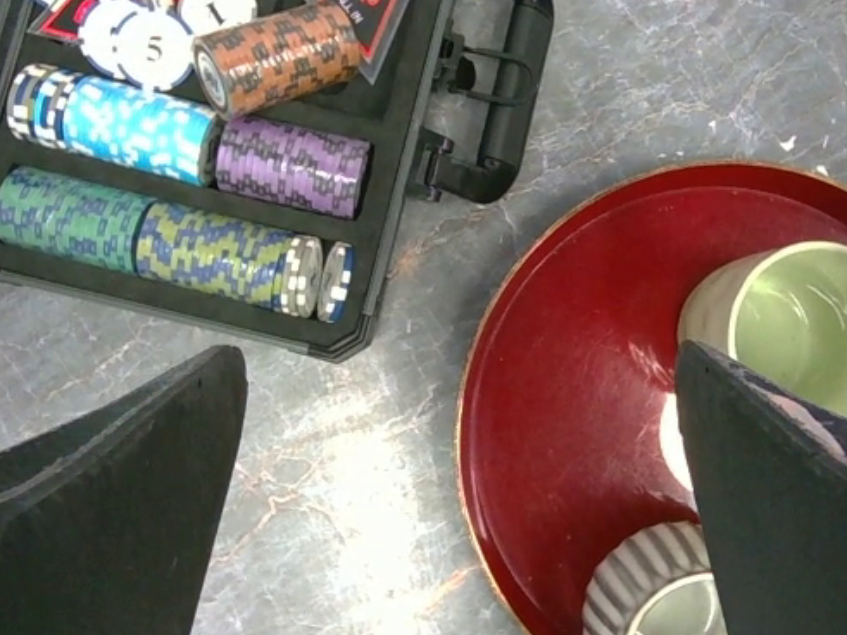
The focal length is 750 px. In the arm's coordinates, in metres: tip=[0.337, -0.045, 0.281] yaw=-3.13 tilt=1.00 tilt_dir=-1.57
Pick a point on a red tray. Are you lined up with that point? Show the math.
Red tray: pixel (568, 484)
Going straight down, the gripper lands at: (450, 354)
Gap right in the picture: about 0.065 m
Gap up in the picture: about -0.072 m
Picture right, in the arm's axes = (cos(yaw), sin(yaw)) = (cos(-3.13), sin(-3.13)) = (-1.000, -0.012)
Picture up, in the arm's axes = (-sin(yaw), cos(yaw)) = (0.012, -1.000)
Move = gap right * picture right + gap up * picture up = 0.065 * (-1.000, -0.012) + (-0.072) * (0.012, -1.000) = (-0.066, 0.071) m
New position = tip + move = (0.337, -0.045) + (-0.066, 0.071) = (0.271, 0.026) m
Distance to move = sqrt((-0.066)^2 + 0.071^2) = 0.097 m
Lined up (within 0.02 m)? 0.097 >= 0.02, so no
